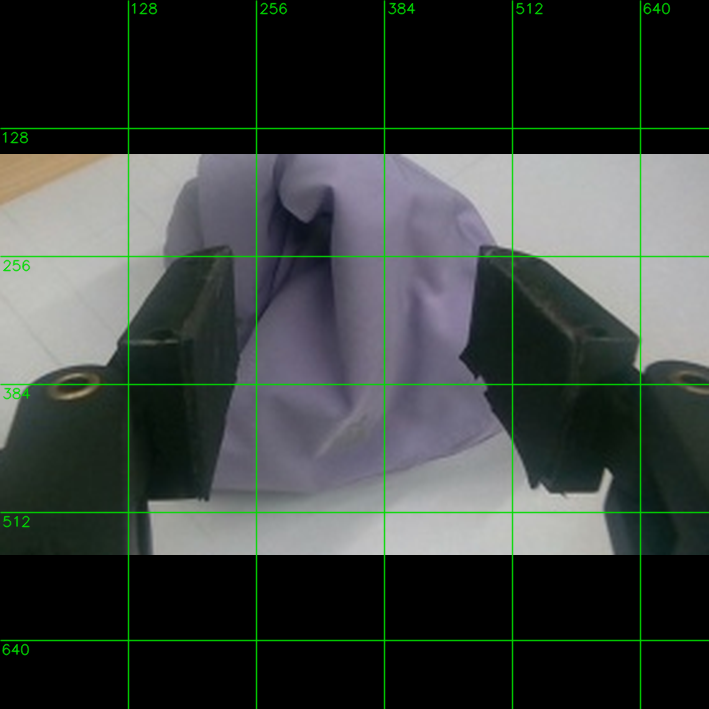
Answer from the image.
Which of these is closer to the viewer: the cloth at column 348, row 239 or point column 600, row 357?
point column 600, row 357
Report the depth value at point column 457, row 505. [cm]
about 27.3 cm
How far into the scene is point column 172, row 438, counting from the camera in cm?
about 8.0 cm
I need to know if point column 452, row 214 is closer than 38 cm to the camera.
yes
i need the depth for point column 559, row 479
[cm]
about 8.9 cm
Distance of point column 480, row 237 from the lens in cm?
about 21.9 cm
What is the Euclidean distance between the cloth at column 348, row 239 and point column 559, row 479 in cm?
about 11.3 cm
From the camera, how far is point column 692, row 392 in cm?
about 7.5 cm
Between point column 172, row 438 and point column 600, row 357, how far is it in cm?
about 6.3 cm
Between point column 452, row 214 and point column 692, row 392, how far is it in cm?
about 14.6 cm
